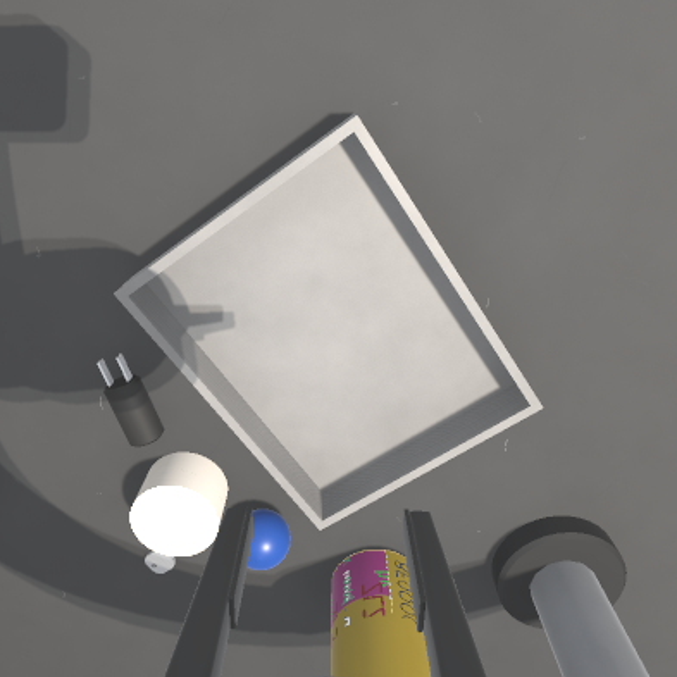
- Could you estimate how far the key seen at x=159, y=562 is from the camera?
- Depth: 431 millimeters.
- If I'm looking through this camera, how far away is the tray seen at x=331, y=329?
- Roughly 361 millimeters.
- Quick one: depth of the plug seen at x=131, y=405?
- Roughly 361 millimeters.
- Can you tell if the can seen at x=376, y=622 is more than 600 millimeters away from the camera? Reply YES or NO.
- NO
